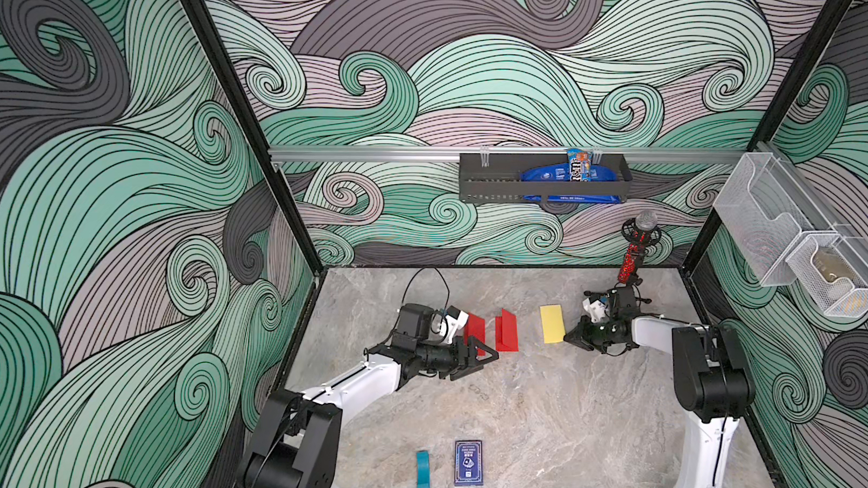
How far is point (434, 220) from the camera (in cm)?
115.8
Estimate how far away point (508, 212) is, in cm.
112.3
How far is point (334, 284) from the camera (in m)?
1.20
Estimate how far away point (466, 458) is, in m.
0.84
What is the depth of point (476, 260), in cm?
125.9
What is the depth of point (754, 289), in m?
0.98
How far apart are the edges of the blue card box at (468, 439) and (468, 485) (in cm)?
9.1
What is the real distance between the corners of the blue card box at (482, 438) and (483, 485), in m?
0.09
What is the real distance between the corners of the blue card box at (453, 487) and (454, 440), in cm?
9.3
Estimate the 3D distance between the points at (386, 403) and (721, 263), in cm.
99.3
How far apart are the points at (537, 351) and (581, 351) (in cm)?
11.6
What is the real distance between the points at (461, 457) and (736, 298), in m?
0.83
